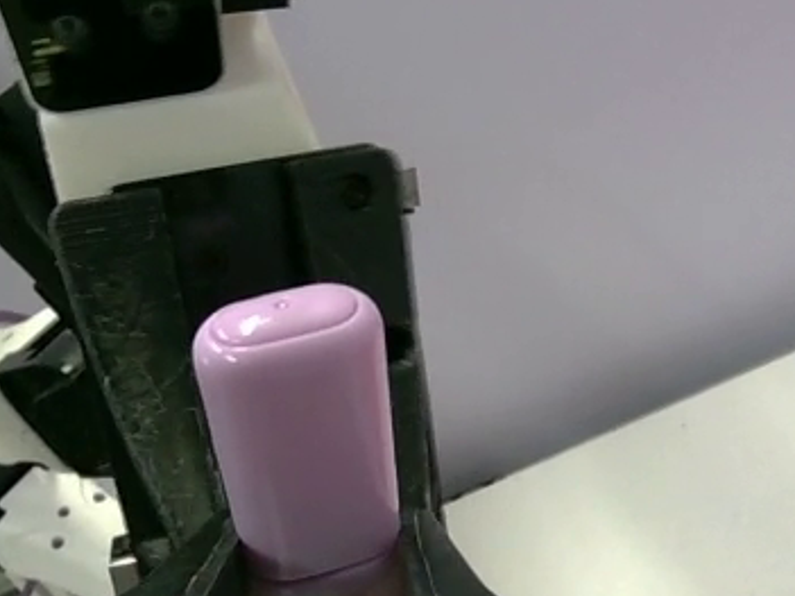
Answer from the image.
The pale purple cap less wide than 0.04 m?
yes

What is the longest measurement of the pale purple cap (metres)?
about 0.041 m

